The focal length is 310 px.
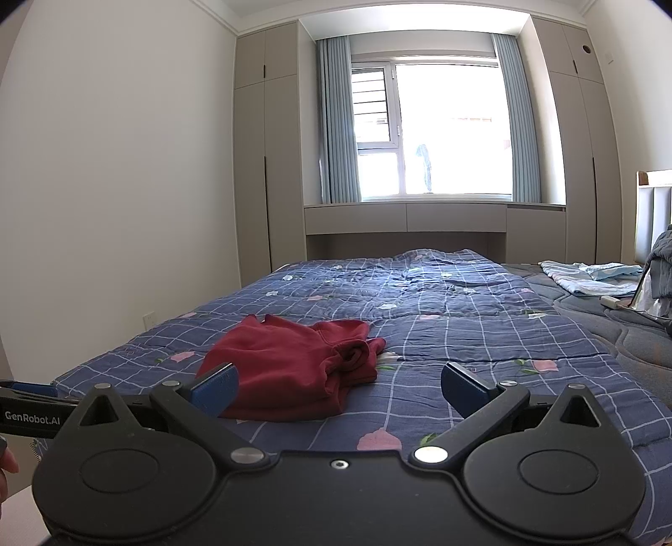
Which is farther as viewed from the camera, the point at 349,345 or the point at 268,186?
the point at 268,186

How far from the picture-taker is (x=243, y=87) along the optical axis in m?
1.989

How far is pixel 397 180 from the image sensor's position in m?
2.512

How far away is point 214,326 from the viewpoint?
66.0cm

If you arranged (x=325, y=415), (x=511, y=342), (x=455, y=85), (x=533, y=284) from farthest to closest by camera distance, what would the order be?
(x=455, y=85) > (x=533, y=284) > (x=511, y=342) > (x=325, y=415)

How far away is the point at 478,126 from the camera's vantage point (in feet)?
7.291

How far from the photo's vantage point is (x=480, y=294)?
78.6cm

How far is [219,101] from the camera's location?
73.64 inches

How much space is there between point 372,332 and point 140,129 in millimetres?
1572

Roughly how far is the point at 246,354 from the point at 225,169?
2.017 metres

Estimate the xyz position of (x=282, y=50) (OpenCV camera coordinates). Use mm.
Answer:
(-440, -1831, 1867)

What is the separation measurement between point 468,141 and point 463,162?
19.9cm

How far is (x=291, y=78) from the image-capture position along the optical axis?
75.13 inches

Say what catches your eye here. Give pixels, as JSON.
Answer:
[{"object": "window bench", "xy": [403, 219]}]

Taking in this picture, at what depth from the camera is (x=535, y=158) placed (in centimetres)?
201.7

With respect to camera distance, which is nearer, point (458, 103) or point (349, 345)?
point (349, 345)

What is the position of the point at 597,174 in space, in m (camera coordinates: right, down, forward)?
(1.822, -0.814, 1.549)

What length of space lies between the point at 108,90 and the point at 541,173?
293.5 cm
